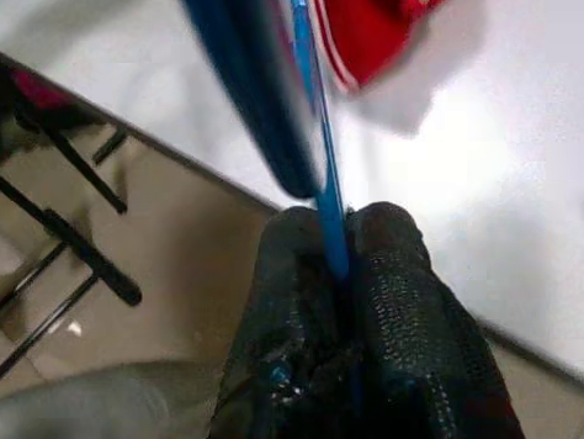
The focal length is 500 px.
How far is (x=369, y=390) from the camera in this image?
6.2 centimetres

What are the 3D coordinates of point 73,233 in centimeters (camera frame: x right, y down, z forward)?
(-47.5, 3.1, 112.0)

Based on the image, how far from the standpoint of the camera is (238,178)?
22.7 cm

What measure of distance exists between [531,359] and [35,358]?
107.7cm

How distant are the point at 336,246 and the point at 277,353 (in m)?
0.021

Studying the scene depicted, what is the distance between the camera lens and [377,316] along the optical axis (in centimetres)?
6.4

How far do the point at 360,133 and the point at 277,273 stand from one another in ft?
0.527

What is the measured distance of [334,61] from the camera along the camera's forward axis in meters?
0.249

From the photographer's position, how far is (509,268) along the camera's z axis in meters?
0.172

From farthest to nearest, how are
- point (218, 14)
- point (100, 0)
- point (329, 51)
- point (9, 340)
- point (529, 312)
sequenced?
point (9, 340) > point (100, 0) > point (329, 51) > point (529, 312) > point (218, 14)

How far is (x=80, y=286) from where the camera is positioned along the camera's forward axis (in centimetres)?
110.5

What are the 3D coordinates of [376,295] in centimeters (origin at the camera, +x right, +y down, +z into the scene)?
(1.1, 1.0, 6.6)

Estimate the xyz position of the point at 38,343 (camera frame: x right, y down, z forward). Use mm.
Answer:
(-511, 250, 1053)

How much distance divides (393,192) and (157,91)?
0.508ft

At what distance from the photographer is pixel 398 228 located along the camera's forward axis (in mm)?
79

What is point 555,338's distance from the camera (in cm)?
15.8

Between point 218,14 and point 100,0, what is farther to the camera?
point 100,0

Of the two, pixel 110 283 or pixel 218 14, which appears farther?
pixel 110 283

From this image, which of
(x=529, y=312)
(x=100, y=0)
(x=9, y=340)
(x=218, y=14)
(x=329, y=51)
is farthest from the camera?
(x=9, y=340)

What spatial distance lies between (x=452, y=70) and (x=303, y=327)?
198 mm

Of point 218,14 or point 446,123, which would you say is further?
point 446,123

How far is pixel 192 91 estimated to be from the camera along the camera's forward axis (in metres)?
0.276

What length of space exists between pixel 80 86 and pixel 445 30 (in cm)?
21.1
